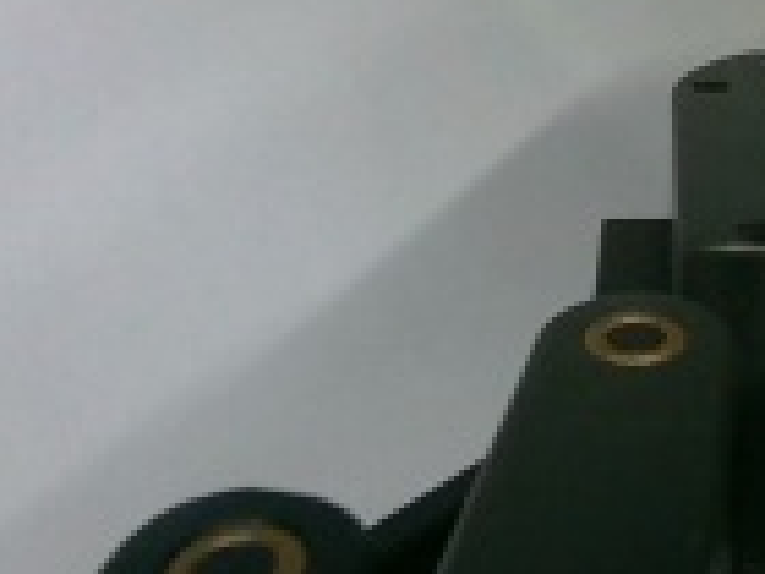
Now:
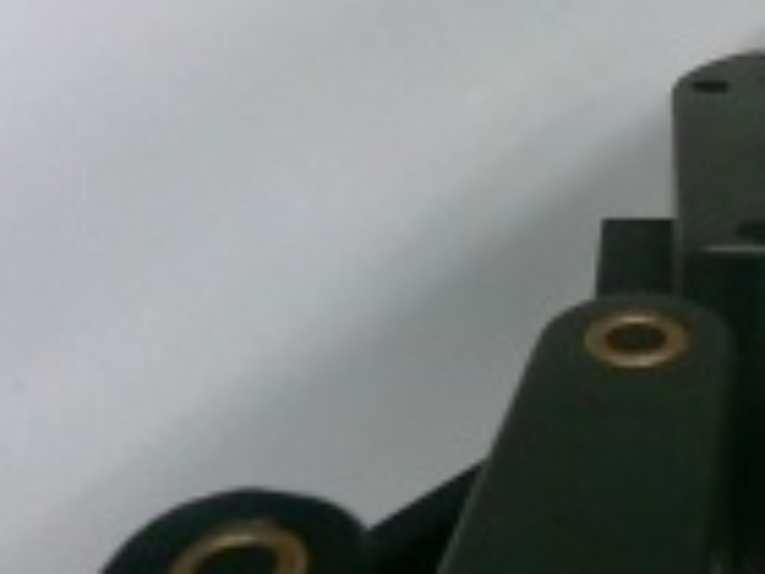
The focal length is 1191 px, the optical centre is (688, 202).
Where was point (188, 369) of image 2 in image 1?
[15, 209]
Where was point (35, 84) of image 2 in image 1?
out of view
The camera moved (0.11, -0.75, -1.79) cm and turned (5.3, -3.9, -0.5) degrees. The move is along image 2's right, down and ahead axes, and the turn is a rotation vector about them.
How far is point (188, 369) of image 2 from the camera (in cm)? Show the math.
In image 1: (15, 209)
Lens distortion: small
Corrected for the turn = (15, 209) rotated by (-5.3, 3.9, 0.5) degrees = (115, 312)
Shift in x = 115 - 188 = -73 px
Pixels from centre = 115 - 688 = -573 px
Depth = (focal length × move right - pixels from centre × move ahead) / shift = (1191 × 0.11 - (-573) × (-1.79)) / (-73) = (131.01 - 1025.67) / (-73) = -894.66 / (-73) = 12.3 cm
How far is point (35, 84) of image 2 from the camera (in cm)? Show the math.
In image 1: out of view, so can't triangulate
Estimated depth ≈ 12.9 cm
